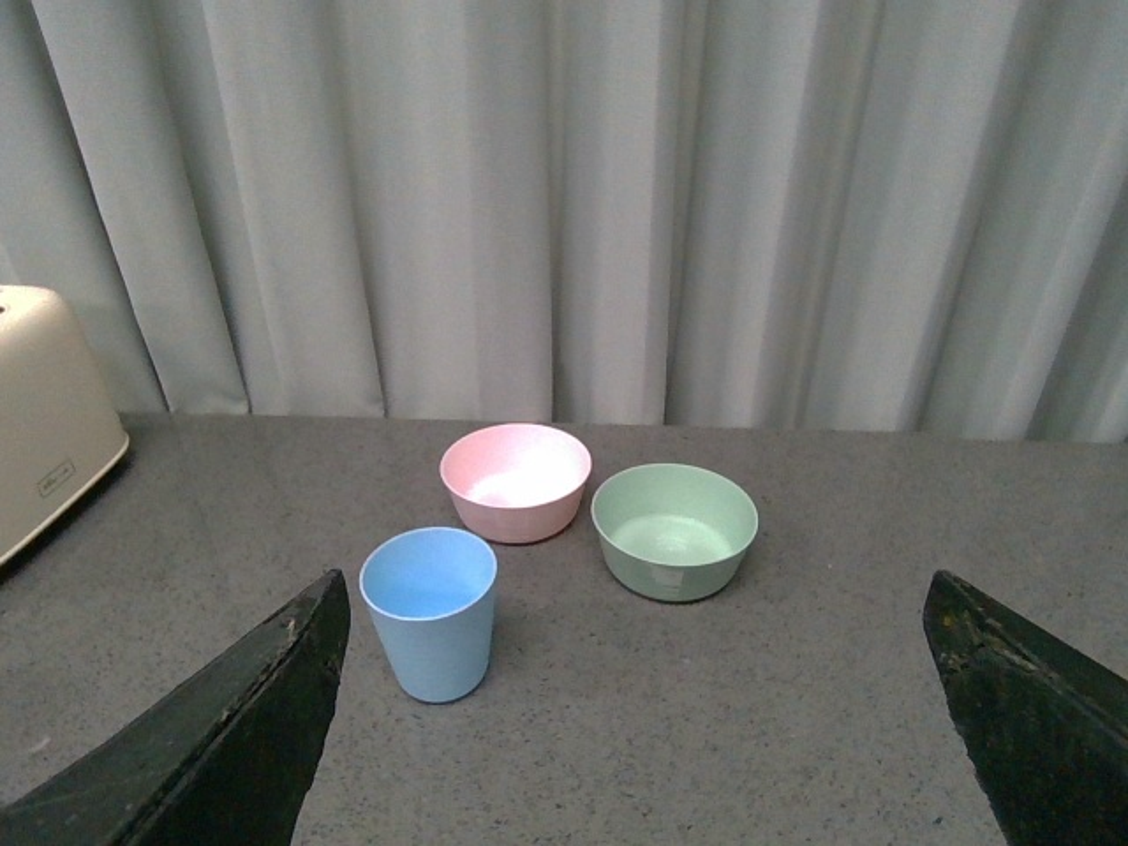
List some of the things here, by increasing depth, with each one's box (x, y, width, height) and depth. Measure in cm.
1. blue plastic cup: [360, 527, 137, 176], 44.7 cm
2. green bowl: [592, 464, 166, 139], 55.1 cm
3. beige plastic appliance: [0, 286, 129, 280], 55.5 cm
4. gray curtain: [0, 0, 1128, 441], 60.0 cm
5. pink bowl: [441, 423, 151, 120], 61.3 cm

